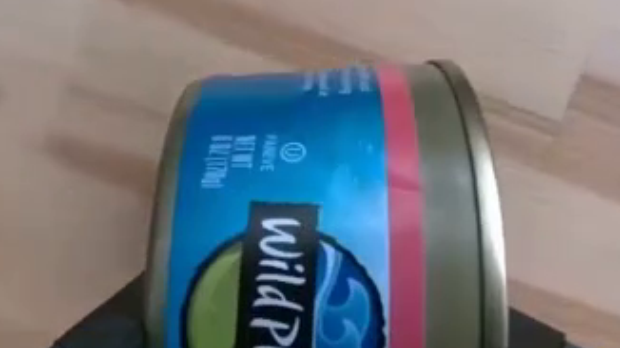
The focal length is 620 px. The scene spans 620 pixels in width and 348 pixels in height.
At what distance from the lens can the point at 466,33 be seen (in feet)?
0.53

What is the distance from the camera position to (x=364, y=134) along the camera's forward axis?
0.08 metres

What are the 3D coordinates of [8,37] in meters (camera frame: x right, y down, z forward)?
(-0.078, -0.035, 0.151)

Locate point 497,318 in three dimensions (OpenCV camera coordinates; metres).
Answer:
(0.021, 0.017, 0.073)

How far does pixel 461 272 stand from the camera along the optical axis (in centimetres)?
7.3

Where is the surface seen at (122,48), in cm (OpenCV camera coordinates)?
(-4.8, -3.2, 15.4)

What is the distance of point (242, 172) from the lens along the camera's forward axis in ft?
0.26

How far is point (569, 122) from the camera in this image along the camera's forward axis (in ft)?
0.55

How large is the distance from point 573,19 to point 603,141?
33 millimetres

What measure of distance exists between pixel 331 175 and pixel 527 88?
10.6 centimetres

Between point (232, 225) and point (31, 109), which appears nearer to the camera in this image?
point (232, 225)

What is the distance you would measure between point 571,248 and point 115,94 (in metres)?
0.13

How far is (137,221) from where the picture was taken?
15.9 centimetres

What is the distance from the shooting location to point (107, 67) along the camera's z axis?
15.4 centimetres

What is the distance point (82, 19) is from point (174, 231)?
9.9cm

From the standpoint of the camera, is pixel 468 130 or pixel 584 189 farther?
pixel 584 189

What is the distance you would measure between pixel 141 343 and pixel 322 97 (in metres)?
0.04

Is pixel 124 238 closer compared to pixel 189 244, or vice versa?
pixel 189 244

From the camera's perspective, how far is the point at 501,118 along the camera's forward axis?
165 millimetres

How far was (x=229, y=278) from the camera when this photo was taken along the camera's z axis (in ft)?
0.24
